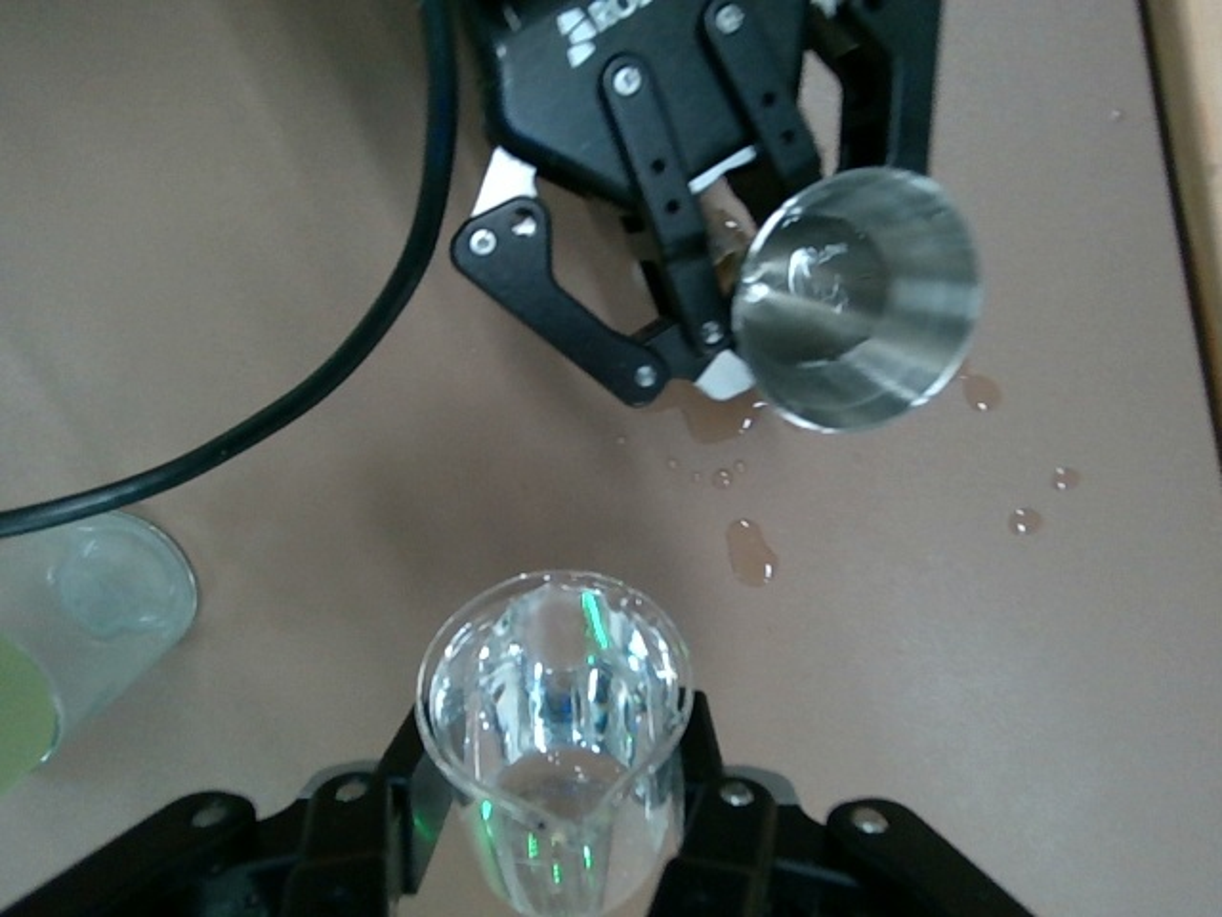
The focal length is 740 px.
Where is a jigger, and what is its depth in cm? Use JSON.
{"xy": [860, 297], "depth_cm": 16.4}
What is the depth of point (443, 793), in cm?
14.6
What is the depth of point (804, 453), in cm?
29.1
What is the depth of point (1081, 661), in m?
0.316
